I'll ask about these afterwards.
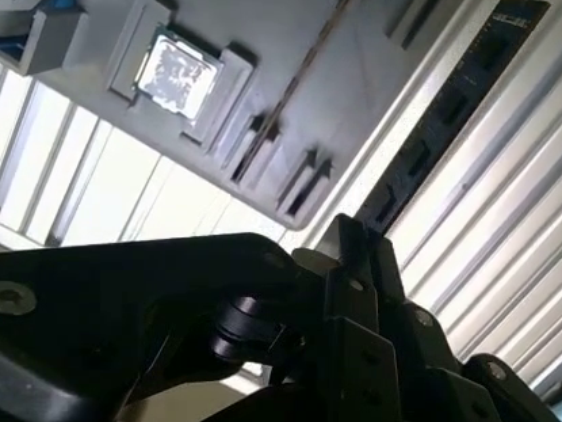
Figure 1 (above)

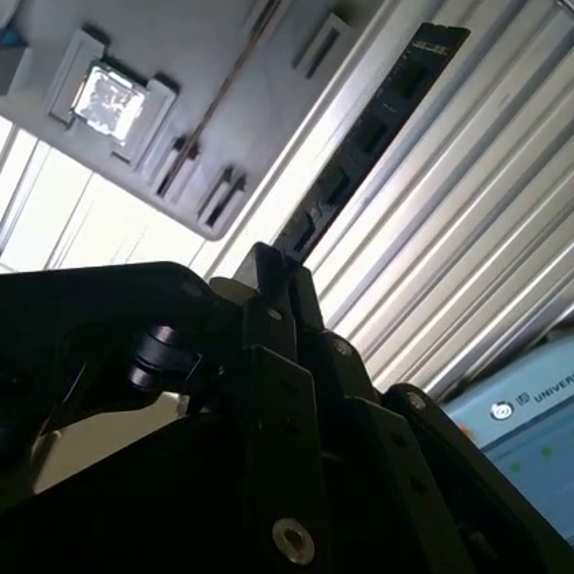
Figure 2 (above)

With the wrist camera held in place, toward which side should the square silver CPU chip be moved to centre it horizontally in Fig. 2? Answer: right
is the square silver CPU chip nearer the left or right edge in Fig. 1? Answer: left
